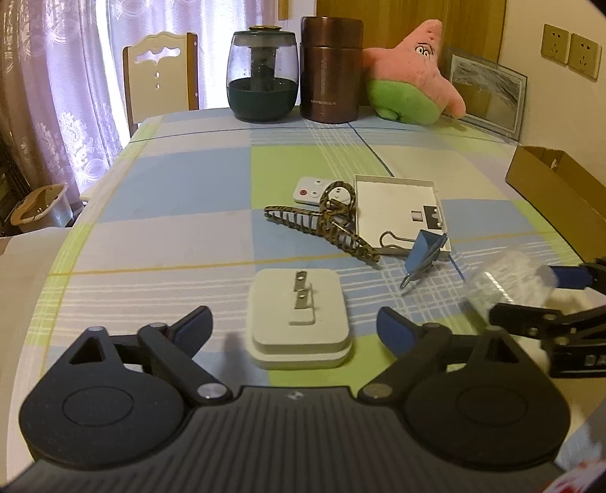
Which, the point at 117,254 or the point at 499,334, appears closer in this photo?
the point at 499,334

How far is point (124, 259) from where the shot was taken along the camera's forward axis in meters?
0.218

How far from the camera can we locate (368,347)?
0.172 metres

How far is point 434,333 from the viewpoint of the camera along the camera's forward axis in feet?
0.295

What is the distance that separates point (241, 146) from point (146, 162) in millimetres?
138

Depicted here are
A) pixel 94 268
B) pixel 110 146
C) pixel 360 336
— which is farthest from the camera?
pixel 110 146

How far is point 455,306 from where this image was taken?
0.194 metres

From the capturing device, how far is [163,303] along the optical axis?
0.189m

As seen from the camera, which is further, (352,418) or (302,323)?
(302,323)

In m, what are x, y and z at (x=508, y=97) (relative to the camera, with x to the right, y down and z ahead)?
(0.489, -0.327, 0.446)

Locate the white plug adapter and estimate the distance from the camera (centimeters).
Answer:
[298,317], 15.5 centimeters

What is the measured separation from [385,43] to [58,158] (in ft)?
5.608

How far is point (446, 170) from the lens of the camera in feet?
1.159

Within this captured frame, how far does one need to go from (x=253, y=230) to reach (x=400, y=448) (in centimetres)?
22.4

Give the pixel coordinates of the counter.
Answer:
(178, 197)

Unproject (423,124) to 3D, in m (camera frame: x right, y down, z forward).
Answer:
(0.247, -0.222, 0.472)

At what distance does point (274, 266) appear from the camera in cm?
22.2

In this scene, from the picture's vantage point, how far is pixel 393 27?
0.432 m

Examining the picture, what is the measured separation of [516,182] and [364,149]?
0.246 meters
